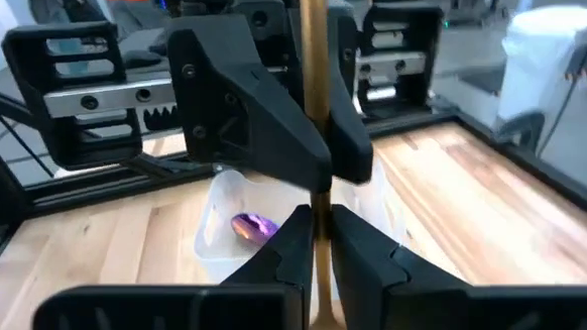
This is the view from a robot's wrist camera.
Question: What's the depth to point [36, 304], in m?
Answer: 0.372 metres

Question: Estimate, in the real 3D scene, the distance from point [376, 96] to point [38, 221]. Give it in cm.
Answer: 55.0 centimetres

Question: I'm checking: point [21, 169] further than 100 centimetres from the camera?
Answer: no

